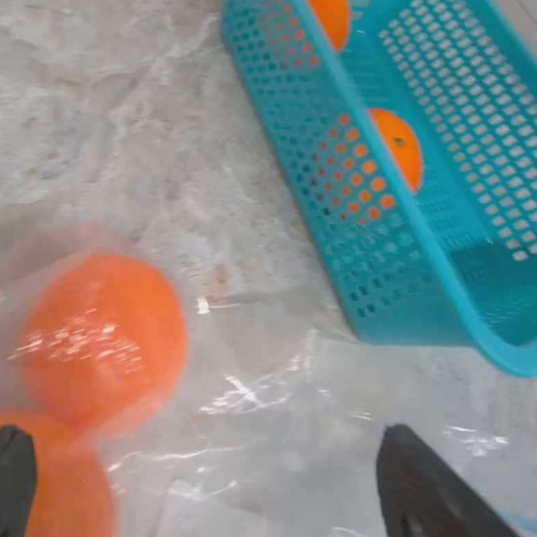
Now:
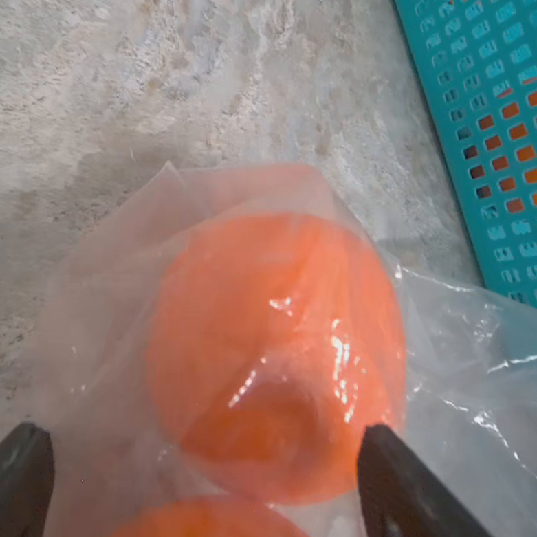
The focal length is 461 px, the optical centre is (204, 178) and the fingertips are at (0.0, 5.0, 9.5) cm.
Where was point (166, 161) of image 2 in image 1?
[39, 220]
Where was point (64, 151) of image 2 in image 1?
out of view
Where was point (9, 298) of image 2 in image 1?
out of view
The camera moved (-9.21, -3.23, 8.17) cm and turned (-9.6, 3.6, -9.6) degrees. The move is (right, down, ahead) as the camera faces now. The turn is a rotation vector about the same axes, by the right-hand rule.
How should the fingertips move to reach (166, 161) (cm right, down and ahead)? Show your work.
In image 1: (39, 220)
Lens distortion: small
With the camera's turn undone = (39, 220) rotated by (9.6, -3.6, 9.6) degrees = (7, 112)
Shift in x = 7 − 166 = -159 px
Pixels from centre = 7 − 204 = -197 px
Depth = (focal length × move right − pixels from centre × move ahead) ÷ shift = (461 × (-9.21) − (-197) × 8.17) ÷ (-159) = (-4245.81 − (-1609.49)) ÷ (-159) = -2636.32 ÷ (-159) = 16.6 cm
Right of the camera = (x − centre x) × depth ÷ focal length = (166 − 204) × 16.6 ÷ 461 = -1.4 cm
Down from the camera = (y − centre y) × depth ÷ focal length = (161 − 178) × 16.6 ÷ 461 = -0.6 cm
From the fingertips = (right, down, depth) − fingertips = (-1.4, -0.6, 16.6) − (0.0, 5.0, 9.5) = (-1.4, -5.6, 7.1) cm
Would the fingertips close on that exact spot? no
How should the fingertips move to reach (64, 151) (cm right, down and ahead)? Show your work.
In image 1: out of view, so can't triangulate
Depth by eye ≈ 14.8 cm
Right of the camera = (x − centre x) × depth ÷ focal length = (64 − 204) × 14.8 ÷ 461 = -4.5 cm
Down from the camera = (y − centre y) × depth ÷ focal length = (151 − 178) × 14.8 ÷ 461 = -0.9 cm
From the fingertips = (right, down, depth) − fingertips = (-4.5, -0.9, 14.8) − (0.0, 5.0, 9.5) = (-4.5, -5.9, 5.3) cm
Would the fingertips close on that exact spot? no
